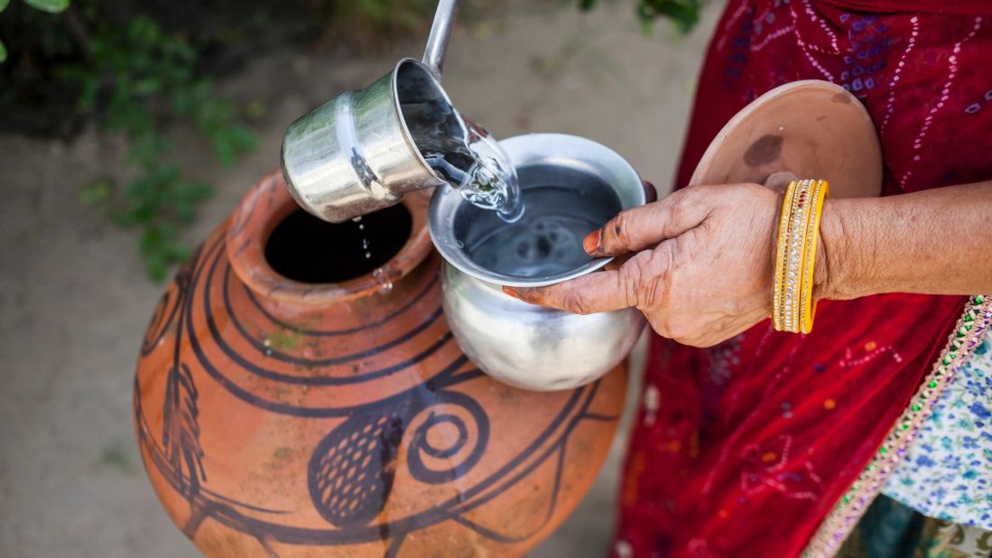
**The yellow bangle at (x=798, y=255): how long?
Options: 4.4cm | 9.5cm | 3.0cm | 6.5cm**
6.5cm

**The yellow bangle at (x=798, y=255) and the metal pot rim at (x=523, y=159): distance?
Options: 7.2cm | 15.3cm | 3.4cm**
15.3cm

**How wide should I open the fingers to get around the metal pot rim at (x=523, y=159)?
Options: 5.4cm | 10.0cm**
10.0cm

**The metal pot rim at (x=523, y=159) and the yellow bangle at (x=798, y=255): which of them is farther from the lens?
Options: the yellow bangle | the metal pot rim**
the metal pot rim

